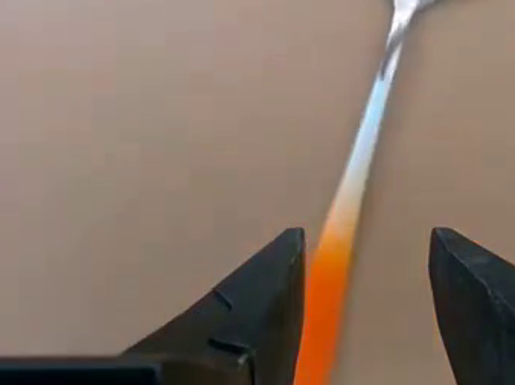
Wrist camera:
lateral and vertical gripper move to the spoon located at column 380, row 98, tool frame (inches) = right 0.2; up 0.9
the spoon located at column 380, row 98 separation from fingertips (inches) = 2.6
